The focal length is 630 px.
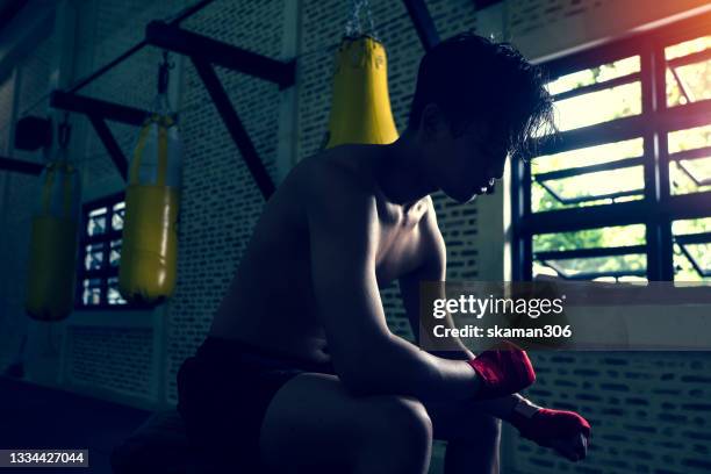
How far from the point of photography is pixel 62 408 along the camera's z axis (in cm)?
613

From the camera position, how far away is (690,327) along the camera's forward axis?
2.98 meters

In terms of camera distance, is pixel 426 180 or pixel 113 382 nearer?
pixel 426 180

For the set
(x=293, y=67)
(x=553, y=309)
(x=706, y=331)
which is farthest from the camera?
(x=293, y=67)

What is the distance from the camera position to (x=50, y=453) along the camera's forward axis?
395cm

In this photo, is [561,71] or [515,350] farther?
[561,71]

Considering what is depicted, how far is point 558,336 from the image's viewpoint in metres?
3.54

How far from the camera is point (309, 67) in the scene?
5.24 m

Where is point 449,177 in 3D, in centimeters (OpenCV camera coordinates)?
(22, -14, 145)

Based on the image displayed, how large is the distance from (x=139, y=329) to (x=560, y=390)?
4768 millimetres

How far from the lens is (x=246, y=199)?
5.60m

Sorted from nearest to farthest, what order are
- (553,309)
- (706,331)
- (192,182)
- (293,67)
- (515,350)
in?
(515,350), (706,331), (553,309), (293,67), (192,182)

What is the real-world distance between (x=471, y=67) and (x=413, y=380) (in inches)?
27.6

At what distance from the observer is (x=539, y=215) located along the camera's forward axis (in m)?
3.71

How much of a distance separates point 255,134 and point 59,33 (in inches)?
197

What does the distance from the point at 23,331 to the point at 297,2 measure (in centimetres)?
654

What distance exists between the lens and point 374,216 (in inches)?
52.4

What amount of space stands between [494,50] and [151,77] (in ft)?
21.4

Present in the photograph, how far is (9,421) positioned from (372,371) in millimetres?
5033

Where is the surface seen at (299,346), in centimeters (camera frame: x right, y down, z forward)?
(-13, 25, 144)

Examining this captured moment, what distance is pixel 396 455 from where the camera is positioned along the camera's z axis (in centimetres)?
108

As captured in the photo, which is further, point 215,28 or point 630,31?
point 215,28

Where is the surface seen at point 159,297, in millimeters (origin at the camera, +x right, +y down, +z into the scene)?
(-1462, 456, 4676)
